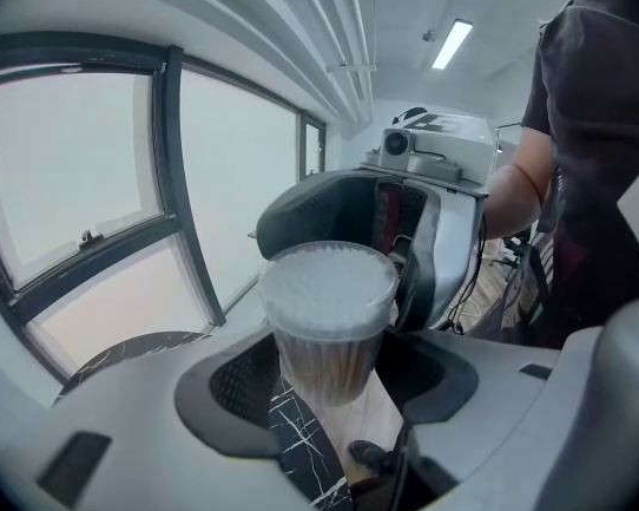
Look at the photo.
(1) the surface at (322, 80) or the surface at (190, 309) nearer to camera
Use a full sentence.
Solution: Of the surface at (322, 80) and the surface at (190, 309), the lower depth value goes to the surface at (190, 309).
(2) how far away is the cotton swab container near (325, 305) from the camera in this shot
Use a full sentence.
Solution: Along the camera's viewing axis, the cotton swab container near (325, 305) is 3.1 inches out.
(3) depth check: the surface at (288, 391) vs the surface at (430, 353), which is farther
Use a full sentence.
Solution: Of the surface at (288, 391) and the surface at (430, 353), the camera is farther from the surface at (288, 391).
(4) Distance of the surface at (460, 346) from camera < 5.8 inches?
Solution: Yes
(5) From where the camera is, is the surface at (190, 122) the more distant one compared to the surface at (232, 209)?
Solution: No
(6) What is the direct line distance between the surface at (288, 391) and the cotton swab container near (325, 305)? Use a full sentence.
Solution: Measured point to point, the surface at (288, 391) and the cotton swab container near (325, 305) are 16.1 inches apart.
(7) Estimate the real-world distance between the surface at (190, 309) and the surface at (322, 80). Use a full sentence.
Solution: The Euclidean distance from the surface at (190, 309) to the surface at (322, 80) measures 90.9 inches.
